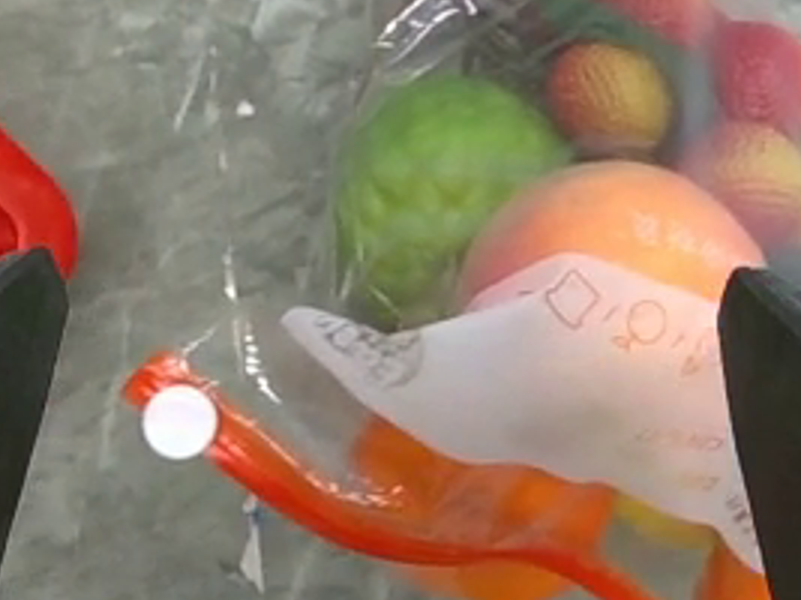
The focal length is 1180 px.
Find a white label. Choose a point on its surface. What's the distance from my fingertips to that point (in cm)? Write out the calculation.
Where the fingertips would meet: pixel (387, 288), depth ≈ 14.9 cm
White label: pixel (580, 373), depth ≈ 23.9 cm
Ahead = object depth − fingertip depth = 23.9 − 14.9 = 9.0 cm
Right of the fingertips ≈ 3.6 cm
Down from the fingertips ≈ 2.8 cm
Total distance = √(ahead² + right² + down²) = √(9.0² + 3.6² + 2.8²) = 10.1 cm
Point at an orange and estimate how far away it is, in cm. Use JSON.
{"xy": [448, 499], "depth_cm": 26.0}
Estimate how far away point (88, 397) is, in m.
0.341
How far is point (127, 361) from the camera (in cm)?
34.7
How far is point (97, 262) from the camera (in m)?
0.349
